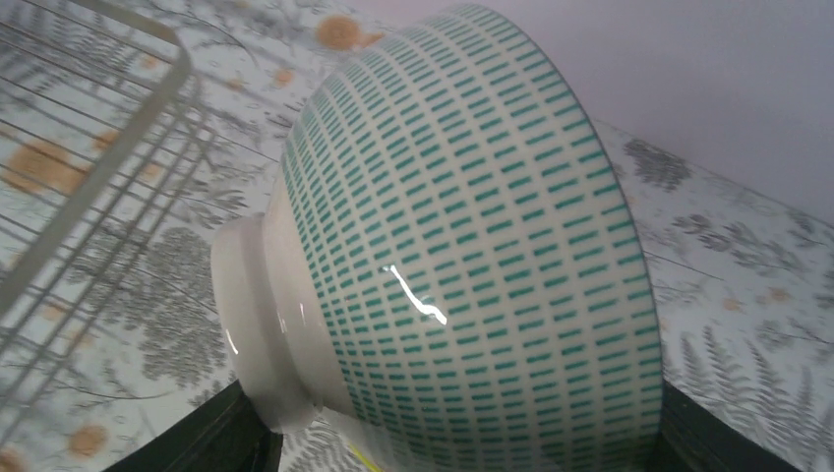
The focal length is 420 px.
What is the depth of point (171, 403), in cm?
27.6
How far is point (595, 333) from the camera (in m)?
0.057
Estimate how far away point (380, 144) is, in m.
0.063
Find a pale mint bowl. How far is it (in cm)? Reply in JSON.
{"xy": [436, 305], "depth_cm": 5.8}
